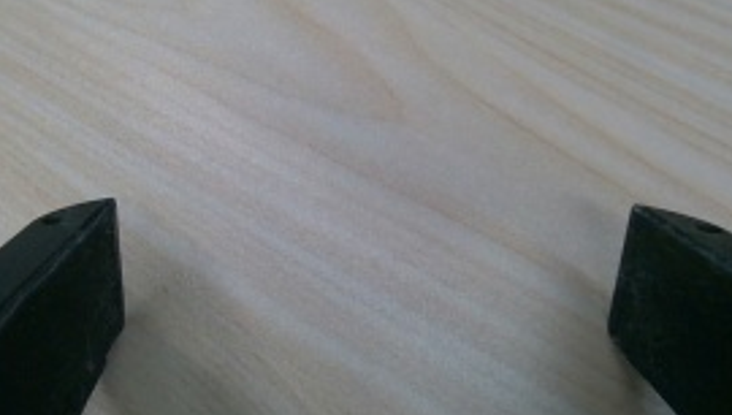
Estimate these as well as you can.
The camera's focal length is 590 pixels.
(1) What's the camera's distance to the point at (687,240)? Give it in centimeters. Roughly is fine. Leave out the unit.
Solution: 8
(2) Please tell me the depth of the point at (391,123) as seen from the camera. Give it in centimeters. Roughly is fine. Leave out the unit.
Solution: 12
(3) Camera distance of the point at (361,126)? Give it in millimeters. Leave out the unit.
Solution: 121
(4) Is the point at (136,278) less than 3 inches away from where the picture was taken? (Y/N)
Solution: N
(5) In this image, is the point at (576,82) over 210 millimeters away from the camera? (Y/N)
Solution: N
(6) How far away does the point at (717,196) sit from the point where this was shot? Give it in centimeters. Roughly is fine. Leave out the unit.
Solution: 12
